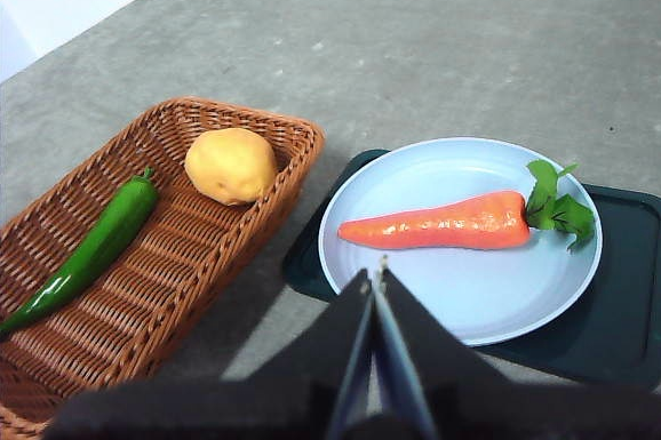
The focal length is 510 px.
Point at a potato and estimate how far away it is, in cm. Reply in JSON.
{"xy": [230, 165], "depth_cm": 40.0}
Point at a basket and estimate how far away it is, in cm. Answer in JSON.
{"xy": [137, 300], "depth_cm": 38.9}
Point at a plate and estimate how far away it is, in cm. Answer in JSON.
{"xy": [456, 300], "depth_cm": 35.4}
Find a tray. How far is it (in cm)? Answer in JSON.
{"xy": [622, 300], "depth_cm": 34.1}
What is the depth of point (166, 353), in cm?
32.4
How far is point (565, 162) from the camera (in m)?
0.451
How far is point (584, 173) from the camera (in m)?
0.437
